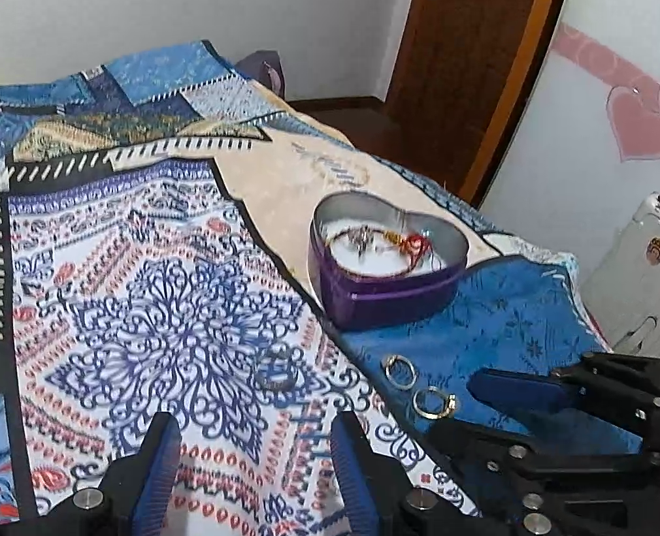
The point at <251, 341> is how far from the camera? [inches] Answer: Its depth is about 7.9 in.
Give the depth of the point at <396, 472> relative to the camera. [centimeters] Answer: Around 8.5 cm.
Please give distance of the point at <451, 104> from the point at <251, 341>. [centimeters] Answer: I'd say 198.4 cm.
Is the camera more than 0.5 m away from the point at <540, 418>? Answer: No.
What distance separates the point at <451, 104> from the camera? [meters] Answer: Somewhere near 1.855 m.
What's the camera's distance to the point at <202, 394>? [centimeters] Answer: I'd say 15.9 cm.
